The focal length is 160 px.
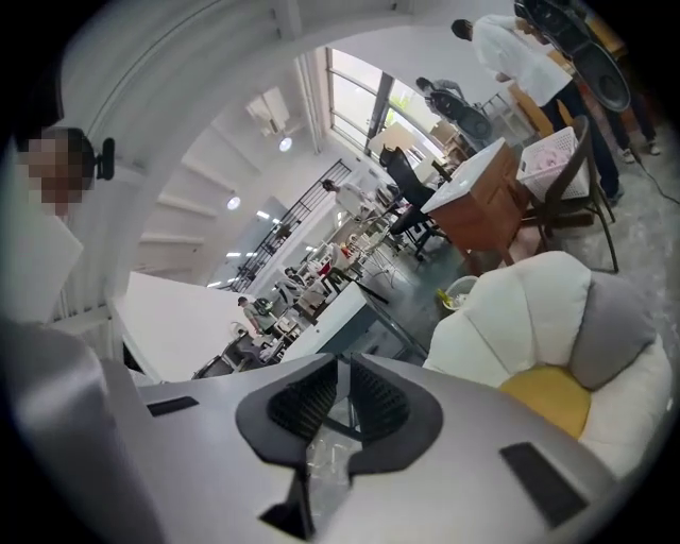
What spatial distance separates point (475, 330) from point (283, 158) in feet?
24.571

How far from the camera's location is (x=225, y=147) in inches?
135.42

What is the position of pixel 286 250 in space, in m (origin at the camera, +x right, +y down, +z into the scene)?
(-2.377, -1.048, 6.526)

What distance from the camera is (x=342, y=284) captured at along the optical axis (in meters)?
1.448

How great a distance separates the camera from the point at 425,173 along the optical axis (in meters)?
3.176

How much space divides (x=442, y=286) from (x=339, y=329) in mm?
880

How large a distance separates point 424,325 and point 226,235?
7.332 metres

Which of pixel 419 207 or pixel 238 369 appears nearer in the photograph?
pixel 419 207

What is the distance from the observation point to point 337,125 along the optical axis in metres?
4.744

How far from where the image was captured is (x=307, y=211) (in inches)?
257.80

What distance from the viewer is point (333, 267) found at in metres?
1.412

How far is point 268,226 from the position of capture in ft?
20.857

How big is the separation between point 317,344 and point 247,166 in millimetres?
6795

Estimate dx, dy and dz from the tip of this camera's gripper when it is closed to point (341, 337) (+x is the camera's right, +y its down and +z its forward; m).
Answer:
(0.003, 0.193, 0.502)

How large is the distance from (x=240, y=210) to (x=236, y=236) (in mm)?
1103

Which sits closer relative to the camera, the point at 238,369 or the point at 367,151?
the point at 238,369

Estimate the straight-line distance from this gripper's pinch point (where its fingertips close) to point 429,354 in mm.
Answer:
648

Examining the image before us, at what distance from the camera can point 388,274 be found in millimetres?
2219

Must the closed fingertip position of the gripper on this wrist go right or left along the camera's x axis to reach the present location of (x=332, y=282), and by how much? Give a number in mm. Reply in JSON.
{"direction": "left", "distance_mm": 85}

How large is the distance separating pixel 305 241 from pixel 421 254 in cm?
559.8

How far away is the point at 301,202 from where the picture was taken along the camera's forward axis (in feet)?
21.251

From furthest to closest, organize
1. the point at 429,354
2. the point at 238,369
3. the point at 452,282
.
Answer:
the point at 238,369
the point at 452,282
the point at 429,354

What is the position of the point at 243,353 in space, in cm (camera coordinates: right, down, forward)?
(-154.6, 122.7, 213.7)

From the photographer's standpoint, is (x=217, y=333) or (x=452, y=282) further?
(x=217, y=333)

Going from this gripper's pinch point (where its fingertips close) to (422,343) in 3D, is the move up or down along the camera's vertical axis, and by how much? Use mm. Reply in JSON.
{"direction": "down", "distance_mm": 384}

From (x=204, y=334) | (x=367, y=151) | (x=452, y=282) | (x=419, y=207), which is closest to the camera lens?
(x=452, y=282)

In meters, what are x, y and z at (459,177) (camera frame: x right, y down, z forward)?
(0.724, -0.602, 0.774)
